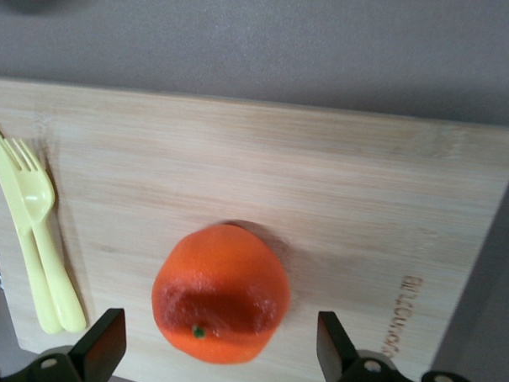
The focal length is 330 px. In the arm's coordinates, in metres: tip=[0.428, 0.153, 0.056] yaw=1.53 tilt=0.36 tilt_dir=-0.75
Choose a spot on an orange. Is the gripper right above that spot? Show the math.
Orange: pixel (221, 293)
Where the gripper would land: (221, 328)
Error right in the picture ≈ 0.001 m
Error up in the picture ≈ 0.022 m
Picture right, in the arm's axes = (cos(yaw), sin(yaw)) = (cos(1.53), sin(1.53)) = (0.041, 0.999)
Picture up, in the arm's axes = (-sin(yaw), cos(yaw)) = (-0.999, 0.041)
Move = error right × picture right + error up × picture up = 0.001 × (0.041, 0.999) + 0.022 × (-0.999, 0.041) = (-0.022, 0.002) m
Target = tip + move = (0.428, 0.153) + (-0.022, 0.002) = (0.406, 0.155) m
Length of the move = √((-0.022)² + 0.002²) = 0.022 m
Lined up (within 0.02 m)? 0.022 ≥ 0.02, so no
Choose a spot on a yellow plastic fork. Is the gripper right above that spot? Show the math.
Yellow plastic fork: pixel (42, 227)
Where the gripper would land: (221, 328)
Error right in the picture ≈ -0.140 m
Error up in the picture ≈ 0.026 m
Picture right, in the arm's axes = (cos(yaw), sin(yaw)) = (cos(1.53), sin(1.53)) = (0.041, 0.999)
Picture up, in the arm's axes = (-sin(yaw), cos(yaw)) = (-0.999, 0.041)
Move = error right × picture right + error up × picture up = -0.140 × (0.041, 0.999) + 0.026 × (-0.999, 0.041) = (-0.032, -0.139) m
Target = tip + move = (0.428, 0.153) + (-0.032, -0.139) = (0.396, 0.014) m
Length of the move = √((-0.032)² + (-0.139)²) = 0.143 m
Lined up (within 0.02 m)? 0.143 ≥ 0.02, so no
